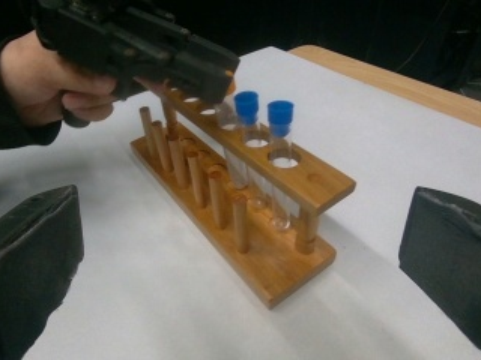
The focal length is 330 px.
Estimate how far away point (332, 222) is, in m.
0.284
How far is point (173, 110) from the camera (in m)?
0.355
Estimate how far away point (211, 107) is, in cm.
29.0
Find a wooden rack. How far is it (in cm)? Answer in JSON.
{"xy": [277, 258], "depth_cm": 24.6}
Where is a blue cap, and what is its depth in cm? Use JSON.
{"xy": [278, 108], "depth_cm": 20.1}
